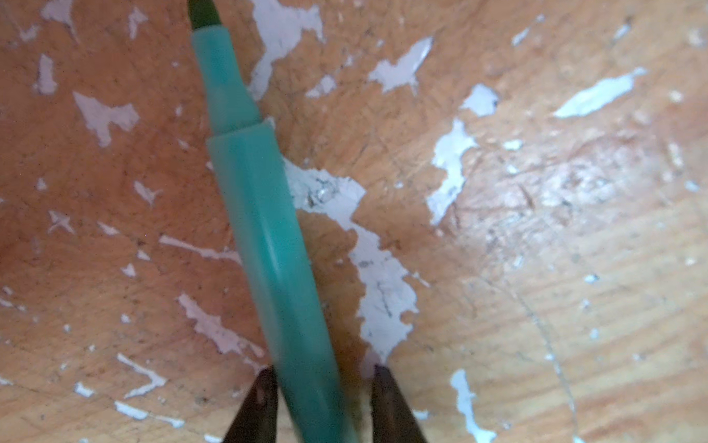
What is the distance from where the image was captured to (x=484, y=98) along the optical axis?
3.05 inches

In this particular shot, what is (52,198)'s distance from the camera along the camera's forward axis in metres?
0.088

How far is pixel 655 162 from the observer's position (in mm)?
81

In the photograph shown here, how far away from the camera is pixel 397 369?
3.98 inches

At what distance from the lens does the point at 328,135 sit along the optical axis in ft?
0.264

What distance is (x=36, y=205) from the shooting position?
88mm

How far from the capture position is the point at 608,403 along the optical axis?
10.2 cm

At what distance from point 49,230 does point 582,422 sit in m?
0.153

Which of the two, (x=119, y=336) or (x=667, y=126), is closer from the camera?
(x=667, y=126)

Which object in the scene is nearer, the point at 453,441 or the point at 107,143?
the point at 107,143

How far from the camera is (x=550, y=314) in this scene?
0.094 metres

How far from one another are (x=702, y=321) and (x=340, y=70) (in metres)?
0.101

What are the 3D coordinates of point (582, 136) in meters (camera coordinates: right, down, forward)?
(0.049, -0.018, 0.080)

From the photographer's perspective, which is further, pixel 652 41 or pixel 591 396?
pixel 591 396

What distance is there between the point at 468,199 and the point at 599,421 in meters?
0.068

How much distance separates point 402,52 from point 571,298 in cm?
6.8

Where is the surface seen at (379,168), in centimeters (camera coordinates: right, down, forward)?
(0.6, -1.2, 8.3)
